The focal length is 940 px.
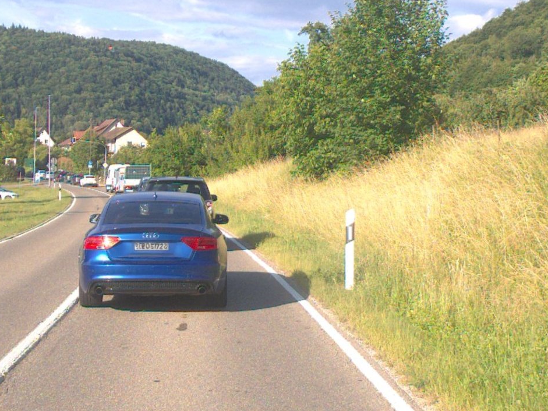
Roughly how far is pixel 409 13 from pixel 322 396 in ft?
97.8

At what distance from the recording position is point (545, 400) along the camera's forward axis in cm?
597

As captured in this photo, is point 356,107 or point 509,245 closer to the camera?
point 509,245

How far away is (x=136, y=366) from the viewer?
7999 mm

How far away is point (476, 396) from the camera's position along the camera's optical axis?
6580 millimetres

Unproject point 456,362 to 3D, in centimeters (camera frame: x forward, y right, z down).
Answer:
(709, 136, 112)

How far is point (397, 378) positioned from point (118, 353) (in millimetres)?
2560

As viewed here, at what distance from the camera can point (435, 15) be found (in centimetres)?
3476

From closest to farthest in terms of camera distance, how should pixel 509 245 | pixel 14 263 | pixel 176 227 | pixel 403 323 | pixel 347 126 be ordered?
pixel 403 323 < pixel 176 227 < pixel 509 245 < pixel 14 263 < pixel 347 126

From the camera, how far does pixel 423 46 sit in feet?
112

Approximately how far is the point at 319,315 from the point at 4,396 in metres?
5.09

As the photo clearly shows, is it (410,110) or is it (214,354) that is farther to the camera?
(410,110)

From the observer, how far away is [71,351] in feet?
28.0

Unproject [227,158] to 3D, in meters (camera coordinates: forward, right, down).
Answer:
(70.40, -3.46, -3.41)

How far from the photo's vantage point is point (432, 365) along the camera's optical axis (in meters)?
7.76

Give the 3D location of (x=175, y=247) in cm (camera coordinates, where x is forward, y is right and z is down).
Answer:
(1076, -113, 46)

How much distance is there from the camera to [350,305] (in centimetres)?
1102

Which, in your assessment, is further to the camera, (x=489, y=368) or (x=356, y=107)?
(x=356, y=107)

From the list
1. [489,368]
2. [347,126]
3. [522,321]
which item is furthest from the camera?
[347,126]

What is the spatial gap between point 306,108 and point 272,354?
33125 mm

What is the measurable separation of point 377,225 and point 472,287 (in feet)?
29.5

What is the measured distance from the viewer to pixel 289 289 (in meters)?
13.7

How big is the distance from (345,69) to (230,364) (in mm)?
26566
